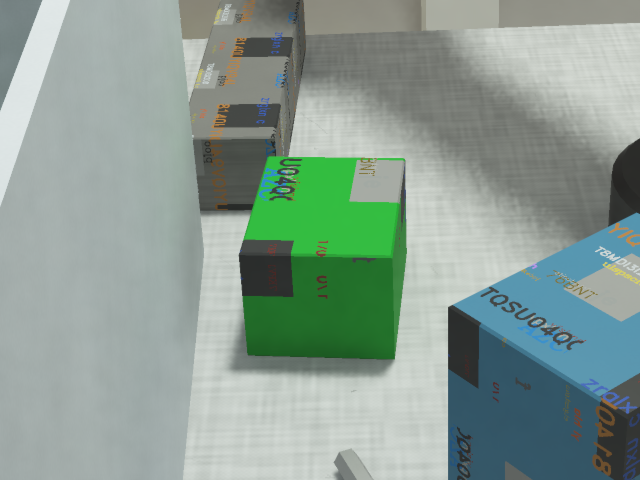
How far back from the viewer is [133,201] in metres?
0.43

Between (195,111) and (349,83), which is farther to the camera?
(349,83)

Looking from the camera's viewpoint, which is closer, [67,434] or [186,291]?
[67,434]

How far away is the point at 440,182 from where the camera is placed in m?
0.70

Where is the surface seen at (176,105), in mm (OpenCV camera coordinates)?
(-56, -52, 568)

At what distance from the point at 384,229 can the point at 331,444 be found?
8.9 cm

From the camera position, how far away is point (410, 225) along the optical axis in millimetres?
671

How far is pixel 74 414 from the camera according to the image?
318mm

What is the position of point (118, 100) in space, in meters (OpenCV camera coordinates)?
(-0.057, -0.039, 0.409)

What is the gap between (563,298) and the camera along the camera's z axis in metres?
0.40

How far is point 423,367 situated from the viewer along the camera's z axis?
0.58m

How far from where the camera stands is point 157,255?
0.48m

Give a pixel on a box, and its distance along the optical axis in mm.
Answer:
[245,98], 704 mm

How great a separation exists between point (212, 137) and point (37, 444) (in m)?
0.40

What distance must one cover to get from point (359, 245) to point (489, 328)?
18.3cm

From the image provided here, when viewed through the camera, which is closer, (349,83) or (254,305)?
(254,305)

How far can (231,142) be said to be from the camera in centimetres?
67.1

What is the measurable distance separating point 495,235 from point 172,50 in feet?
0.60
